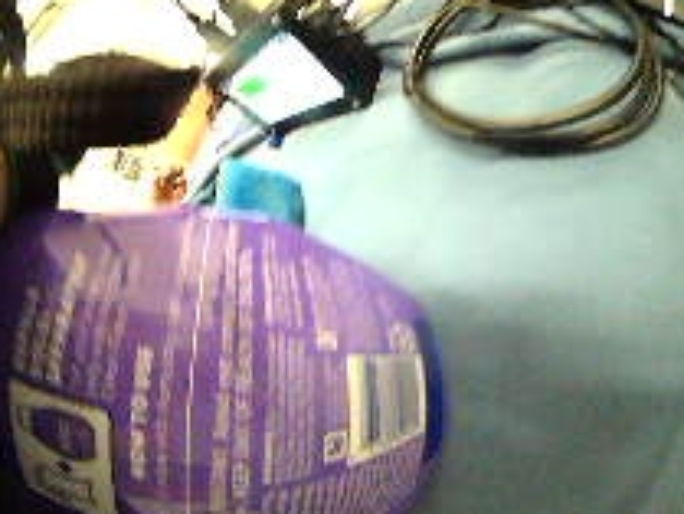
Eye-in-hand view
depth to the point at [230, 289] (inches): 2
which farther the point at [361, 401] or the point at [420, 276]: point at [420, 276]
sensor-to-point at [446, 80] distance (inches): 5
